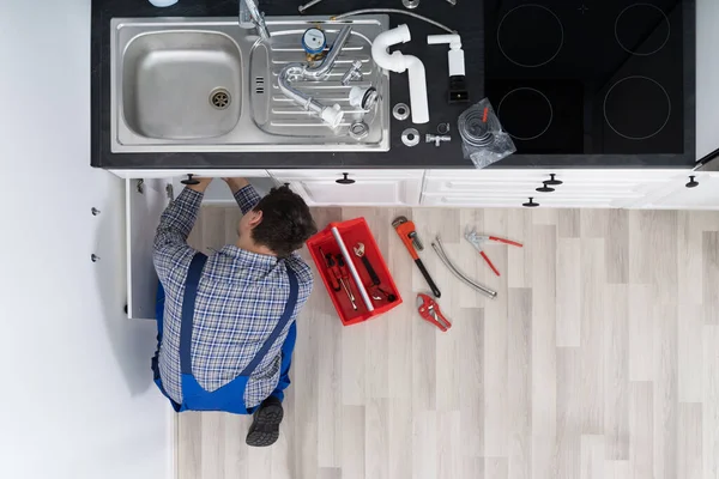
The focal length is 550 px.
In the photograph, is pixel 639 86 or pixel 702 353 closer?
pixel 639 86

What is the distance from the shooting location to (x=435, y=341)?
2.52 meters

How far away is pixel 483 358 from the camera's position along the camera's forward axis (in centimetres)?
253

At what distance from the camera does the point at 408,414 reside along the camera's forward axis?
8.29ft

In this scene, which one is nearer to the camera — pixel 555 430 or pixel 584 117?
pixel 584 117

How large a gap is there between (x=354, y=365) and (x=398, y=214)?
72cm

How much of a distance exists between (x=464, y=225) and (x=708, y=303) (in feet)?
3.81

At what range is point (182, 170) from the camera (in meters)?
1.71

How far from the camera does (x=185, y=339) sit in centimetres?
179

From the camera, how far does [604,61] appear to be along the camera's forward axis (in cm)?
174

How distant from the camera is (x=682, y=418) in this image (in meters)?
2.49

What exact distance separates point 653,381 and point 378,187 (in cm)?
159

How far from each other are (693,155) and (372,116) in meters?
0.93

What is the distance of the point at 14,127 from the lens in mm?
1412

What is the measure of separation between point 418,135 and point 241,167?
54 centimetres

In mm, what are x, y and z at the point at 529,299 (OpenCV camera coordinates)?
(777, 277, 2523)

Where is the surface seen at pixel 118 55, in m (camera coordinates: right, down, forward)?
(-0.74, -0.56, 1.68)

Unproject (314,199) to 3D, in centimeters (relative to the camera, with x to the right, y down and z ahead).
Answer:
(-19, -17, 231)

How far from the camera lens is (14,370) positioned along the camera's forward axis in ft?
4.62

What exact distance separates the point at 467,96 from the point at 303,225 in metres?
0.65

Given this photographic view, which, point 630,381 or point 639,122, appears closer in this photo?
point 639,122
